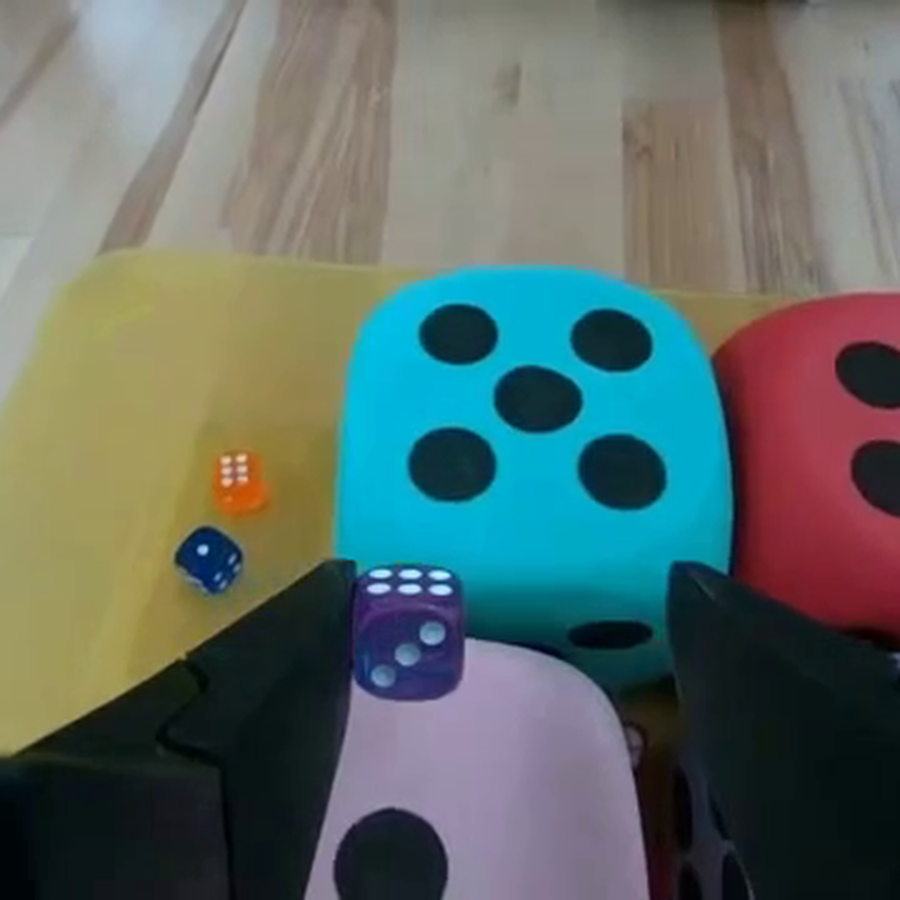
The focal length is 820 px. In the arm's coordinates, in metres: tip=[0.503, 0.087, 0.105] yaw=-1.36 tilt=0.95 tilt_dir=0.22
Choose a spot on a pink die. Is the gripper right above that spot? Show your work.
Pink die: pixel (461, 788)
Going straight down, the gripper lands at: (503, 673)
Offset right in the image ≈ -0.008 m
Offset up in the image ≈ -0.018 m
Image right, in the arm's axes = (cos(yaw), sin(yaw)) = (cos(-1.36), sin(-1.36)) = (0.209, -0.978)
Image up, in the arm's axes = (-sin(yaw), cos(yaw)) = (0.978, 0.209)
Move = offset right × image right + offset up × image up = -0.008 × (0.209, -0.978) + (-0.018) × (0.978, 0.209) = (-0.019, 0.004) m
Goal = tip + move = (0.503, 0.087) + (-0.019, 0.004) = (0.484, 0.091) m
Length of the move = √((-0.019)² + 0.004²) = 0.019 m
Lined up (within 0.02 m)? 0.019 < 0.02, so yes
